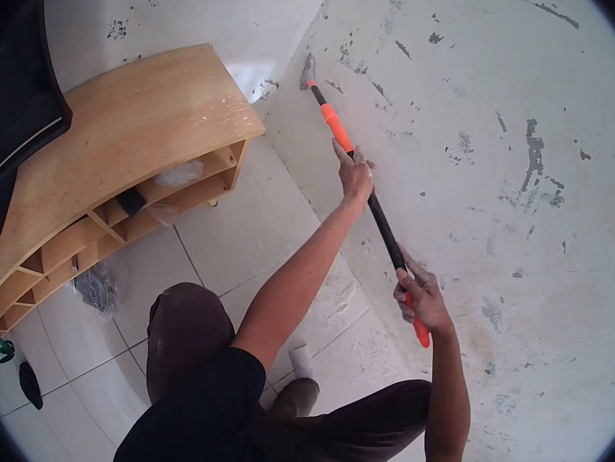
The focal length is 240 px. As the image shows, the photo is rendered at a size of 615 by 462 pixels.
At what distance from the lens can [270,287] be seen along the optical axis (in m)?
0.34

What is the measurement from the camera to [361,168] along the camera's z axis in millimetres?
419

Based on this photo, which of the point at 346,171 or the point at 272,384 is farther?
the point at 272,384

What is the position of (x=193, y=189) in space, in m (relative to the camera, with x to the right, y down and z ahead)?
(-0.270, -0.097, 0.508)

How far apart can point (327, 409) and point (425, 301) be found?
20.76 inches

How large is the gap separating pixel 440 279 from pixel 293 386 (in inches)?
19.70

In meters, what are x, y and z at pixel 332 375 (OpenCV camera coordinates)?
(0.078, 0.461, 0.652)

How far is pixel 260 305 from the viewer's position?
1.067 ft

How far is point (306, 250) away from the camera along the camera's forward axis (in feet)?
1.24

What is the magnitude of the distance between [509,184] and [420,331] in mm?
316

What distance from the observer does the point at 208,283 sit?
2.002 ft

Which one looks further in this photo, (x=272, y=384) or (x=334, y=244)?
(x=272, y=384)

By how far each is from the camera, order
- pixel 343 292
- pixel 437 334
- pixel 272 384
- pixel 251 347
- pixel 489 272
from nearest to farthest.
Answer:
pixel 251 347, pixel 437 334, pixel 489 272, pixel 272 384, pixel 343 292

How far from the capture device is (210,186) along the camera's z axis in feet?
1.74

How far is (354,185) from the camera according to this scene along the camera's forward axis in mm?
415

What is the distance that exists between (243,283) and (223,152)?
1.216ft

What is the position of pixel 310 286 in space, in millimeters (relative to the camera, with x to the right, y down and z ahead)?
(5, 87, 365)

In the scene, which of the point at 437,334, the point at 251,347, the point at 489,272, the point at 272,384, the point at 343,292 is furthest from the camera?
the point at 343,292

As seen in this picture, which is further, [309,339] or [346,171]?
[309,339]

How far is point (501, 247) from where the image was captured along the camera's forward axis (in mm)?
355

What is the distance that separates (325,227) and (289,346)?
0.42 metres

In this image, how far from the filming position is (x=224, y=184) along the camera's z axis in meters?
0.56

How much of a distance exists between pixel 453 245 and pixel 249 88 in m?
0.69
